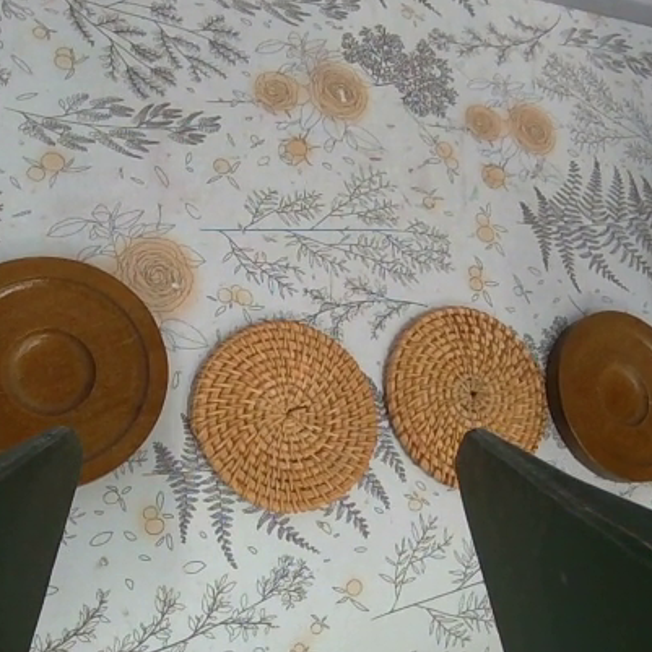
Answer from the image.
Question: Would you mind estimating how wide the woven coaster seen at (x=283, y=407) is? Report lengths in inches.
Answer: Around 3.7 inches across.

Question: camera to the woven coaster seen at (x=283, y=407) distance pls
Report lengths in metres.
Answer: 0.325 metres or so.

